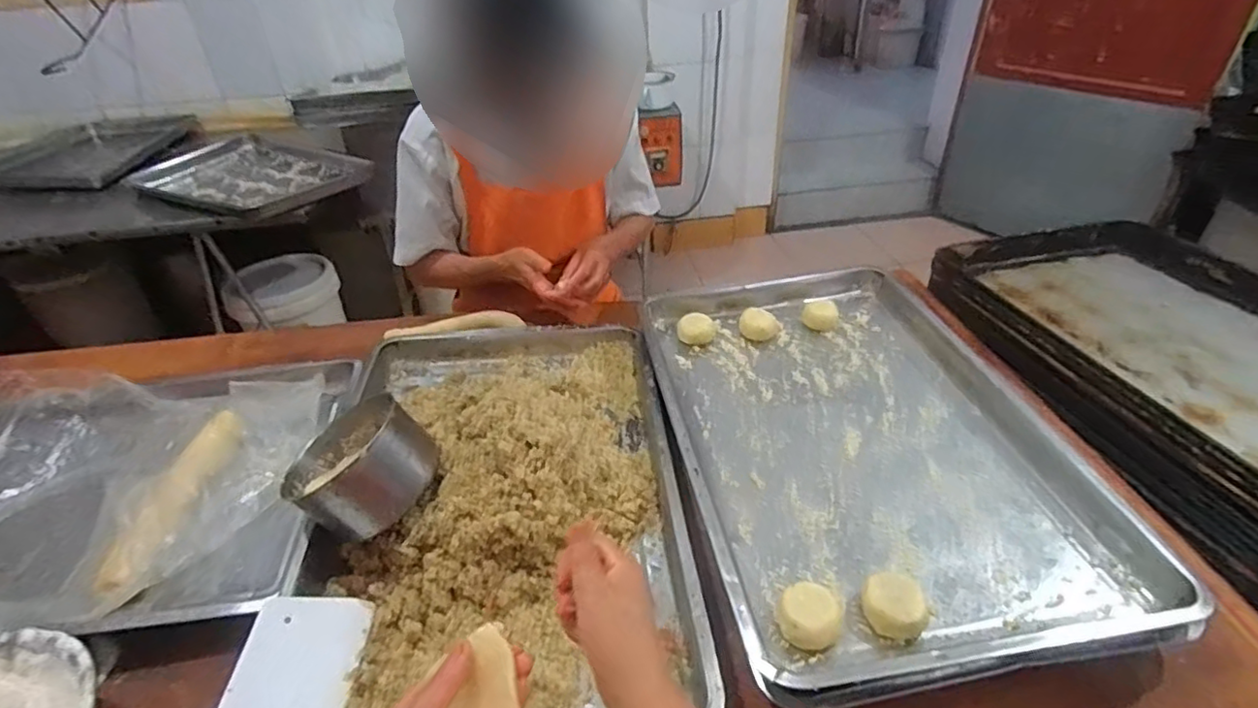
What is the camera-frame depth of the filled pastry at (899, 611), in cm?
54.2
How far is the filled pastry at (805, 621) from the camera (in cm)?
53.6
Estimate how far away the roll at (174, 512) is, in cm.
72.2
